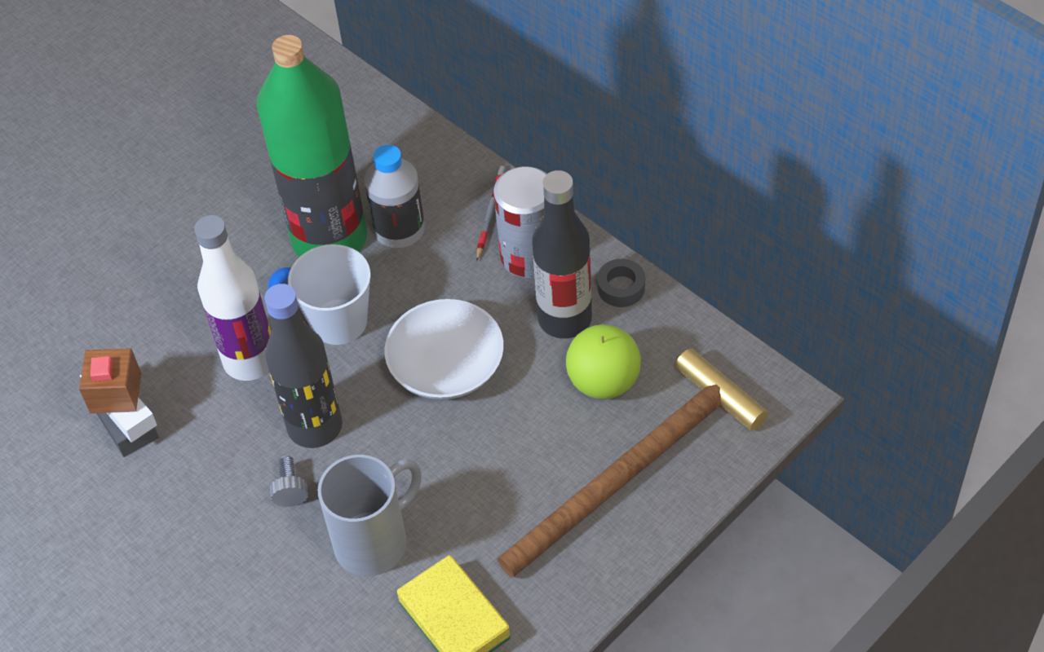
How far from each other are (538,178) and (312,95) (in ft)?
0.867

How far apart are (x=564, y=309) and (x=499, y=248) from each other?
135 millimetres

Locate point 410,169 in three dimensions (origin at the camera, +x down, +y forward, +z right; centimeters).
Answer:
(-17.3, 200.8, -12.3)

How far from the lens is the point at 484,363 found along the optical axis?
6.436 feet

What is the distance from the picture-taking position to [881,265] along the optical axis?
2312 mm

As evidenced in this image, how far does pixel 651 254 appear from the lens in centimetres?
273.3

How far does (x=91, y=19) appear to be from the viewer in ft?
7.576

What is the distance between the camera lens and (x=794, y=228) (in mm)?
2403

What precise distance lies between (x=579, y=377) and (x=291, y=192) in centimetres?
37.3

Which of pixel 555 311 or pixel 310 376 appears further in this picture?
pixel 555 311

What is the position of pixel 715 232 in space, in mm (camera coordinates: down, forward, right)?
(-131, 2557, 273)

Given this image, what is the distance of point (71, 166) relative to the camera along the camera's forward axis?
216.7 cm

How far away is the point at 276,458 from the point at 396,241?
301 mm

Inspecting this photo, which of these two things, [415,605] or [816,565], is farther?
[816,565]

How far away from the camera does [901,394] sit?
2474mm

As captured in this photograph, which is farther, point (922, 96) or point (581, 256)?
point (922, 96)

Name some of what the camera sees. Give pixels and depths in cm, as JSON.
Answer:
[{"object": "sponge", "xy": [453, 610], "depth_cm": 177.2}, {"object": "mug", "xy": [360, 498], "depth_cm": 184.3}]

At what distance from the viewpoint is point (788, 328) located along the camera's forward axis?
257.9 centimetres
